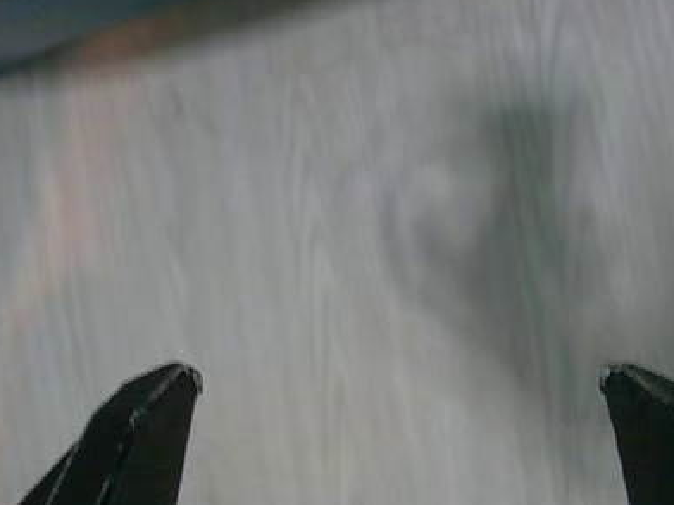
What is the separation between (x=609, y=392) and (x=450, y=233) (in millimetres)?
380

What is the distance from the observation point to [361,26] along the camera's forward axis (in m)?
0.518

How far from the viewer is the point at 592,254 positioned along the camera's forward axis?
0.434 metres

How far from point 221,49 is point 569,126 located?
307 mm

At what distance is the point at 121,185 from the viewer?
0.689 metres

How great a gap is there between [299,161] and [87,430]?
1.605ft

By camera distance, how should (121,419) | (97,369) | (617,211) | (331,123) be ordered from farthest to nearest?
(97,369), (331,123), (617,211), (121,419)

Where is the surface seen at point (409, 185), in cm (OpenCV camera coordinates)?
(5.2, -4.8, 50.8)

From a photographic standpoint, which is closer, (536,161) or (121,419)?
(121,419)

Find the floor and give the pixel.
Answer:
(366, 164)

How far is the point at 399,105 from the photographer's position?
0.506 meters

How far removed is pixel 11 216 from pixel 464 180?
1.801 feet

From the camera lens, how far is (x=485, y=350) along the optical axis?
0.481 metres

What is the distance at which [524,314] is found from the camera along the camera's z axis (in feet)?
1.518

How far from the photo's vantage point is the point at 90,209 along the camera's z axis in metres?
0.716

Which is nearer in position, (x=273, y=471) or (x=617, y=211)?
(x=617, y=211)

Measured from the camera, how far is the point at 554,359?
17.87 inches

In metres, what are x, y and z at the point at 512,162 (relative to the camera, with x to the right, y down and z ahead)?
(0.115, -0.059, 0.460)
